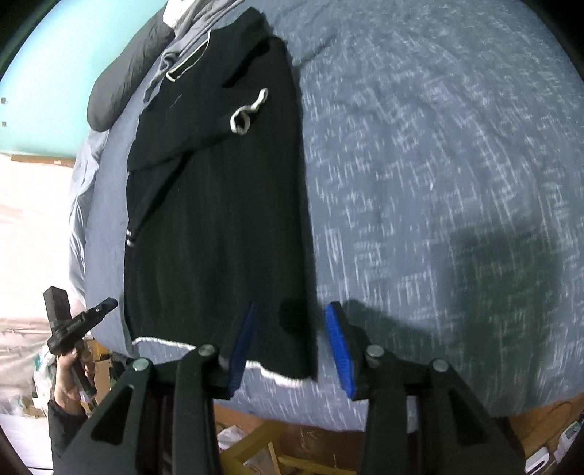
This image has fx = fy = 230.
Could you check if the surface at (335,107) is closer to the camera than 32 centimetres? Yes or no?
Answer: Yes.
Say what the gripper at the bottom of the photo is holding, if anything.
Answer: The gripper's jaws are open and it isn't holding anything.
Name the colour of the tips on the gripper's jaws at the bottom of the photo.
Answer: Blue
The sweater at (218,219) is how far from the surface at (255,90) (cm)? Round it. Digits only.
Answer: 15
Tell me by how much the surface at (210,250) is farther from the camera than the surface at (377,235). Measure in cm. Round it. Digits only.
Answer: 8
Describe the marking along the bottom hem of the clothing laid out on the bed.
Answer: The bottom hem has a white, fringe-like edge.
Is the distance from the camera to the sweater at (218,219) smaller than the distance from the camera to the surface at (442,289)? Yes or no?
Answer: No.
